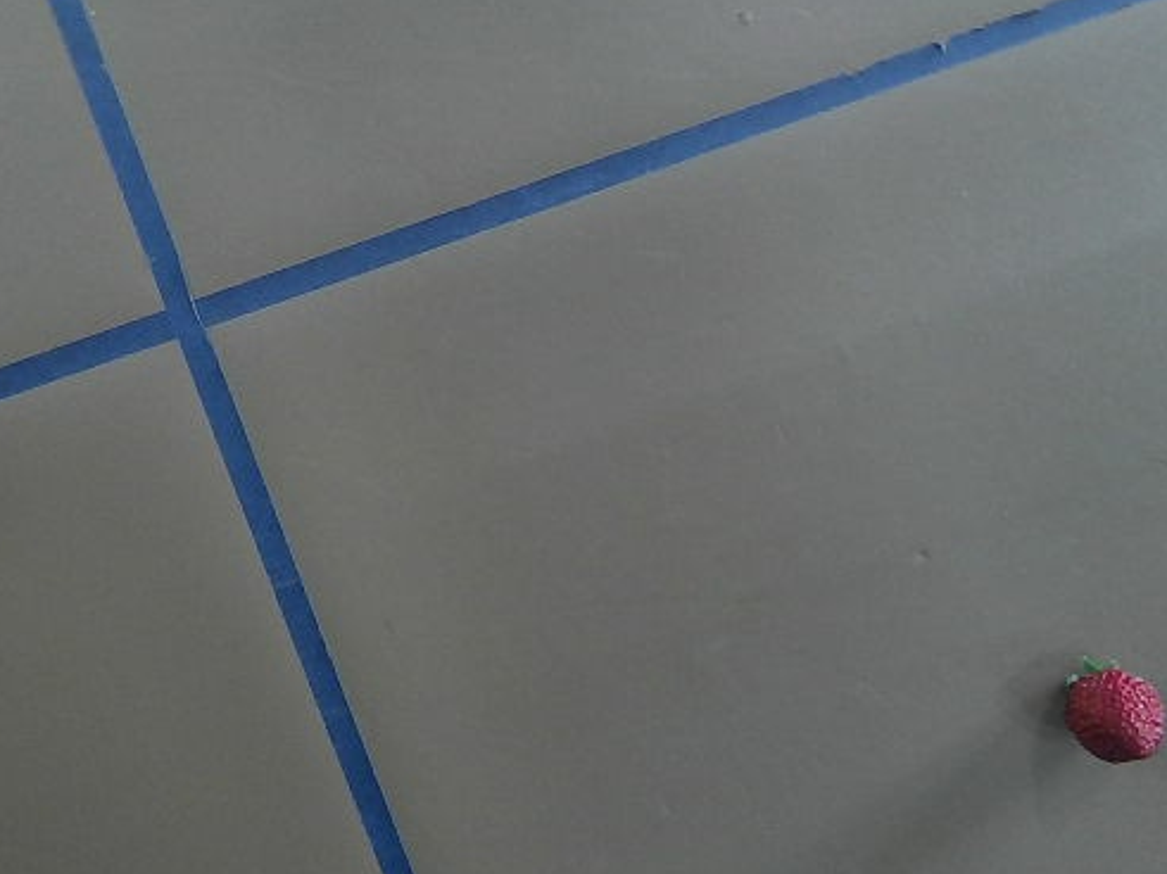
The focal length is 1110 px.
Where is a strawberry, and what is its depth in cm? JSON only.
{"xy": [1118, 718], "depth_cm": 35.9}
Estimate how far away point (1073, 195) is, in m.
0.376
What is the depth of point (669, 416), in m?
0.371
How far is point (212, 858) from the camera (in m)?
0.369
